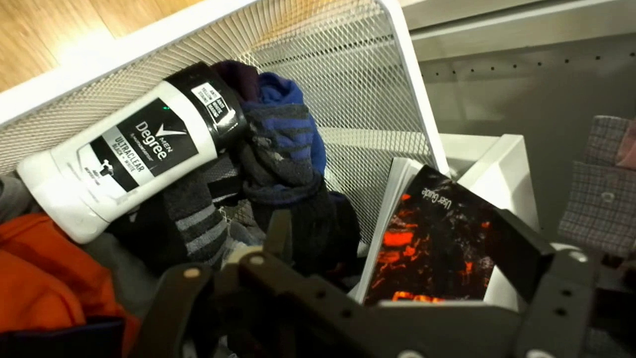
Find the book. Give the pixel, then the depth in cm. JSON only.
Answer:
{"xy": [437, 233], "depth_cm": 24.6}

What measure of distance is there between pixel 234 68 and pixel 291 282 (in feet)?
0.873

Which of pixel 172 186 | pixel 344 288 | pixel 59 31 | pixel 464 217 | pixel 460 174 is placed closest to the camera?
pixel 464 217

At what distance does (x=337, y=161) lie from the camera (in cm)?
39.9

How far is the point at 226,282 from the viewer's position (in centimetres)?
11.2

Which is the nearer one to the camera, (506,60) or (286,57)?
(286,57)

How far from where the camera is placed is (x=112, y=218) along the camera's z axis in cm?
25.3

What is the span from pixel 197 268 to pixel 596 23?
47.0 centimetres

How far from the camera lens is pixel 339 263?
1.241ft

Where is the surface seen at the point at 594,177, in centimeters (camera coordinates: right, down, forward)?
(24.7, -0.3, 33.0)

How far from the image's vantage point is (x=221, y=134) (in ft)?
0.889

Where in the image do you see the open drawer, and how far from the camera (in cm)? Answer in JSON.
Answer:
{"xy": [413, 84], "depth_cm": 27.9}

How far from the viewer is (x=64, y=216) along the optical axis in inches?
9.39

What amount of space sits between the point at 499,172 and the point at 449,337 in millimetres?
245

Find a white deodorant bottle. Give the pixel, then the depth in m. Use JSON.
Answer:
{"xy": [124, 159], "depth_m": 0.251}

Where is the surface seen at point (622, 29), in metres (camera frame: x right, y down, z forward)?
(0.311, -0.157, 0.376)

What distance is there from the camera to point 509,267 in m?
0.141

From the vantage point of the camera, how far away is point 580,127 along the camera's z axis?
48.5 cm

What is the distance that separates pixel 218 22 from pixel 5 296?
0.659 feet

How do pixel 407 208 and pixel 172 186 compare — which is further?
pixel 172 186
